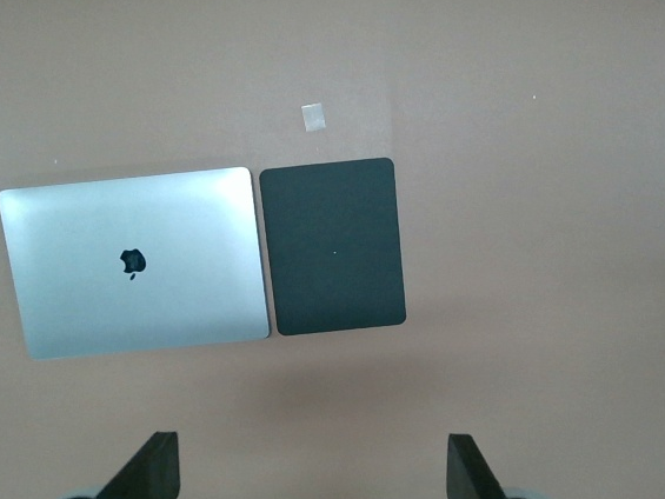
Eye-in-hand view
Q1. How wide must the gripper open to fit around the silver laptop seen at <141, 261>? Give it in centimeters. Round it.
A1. 21 cm.

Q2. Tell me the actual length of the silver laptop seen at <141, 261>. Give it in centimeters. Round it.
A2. 31 cm.

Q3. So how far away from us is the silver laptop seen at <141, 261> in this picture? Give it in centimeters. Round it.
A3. 56 cm.

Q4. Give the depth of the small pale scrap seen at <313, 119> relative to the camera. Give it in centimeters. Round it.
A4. 54 cm.

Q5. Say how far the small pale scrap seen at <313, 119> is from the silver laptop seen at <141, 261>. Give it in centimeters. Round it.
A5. 27 cm.

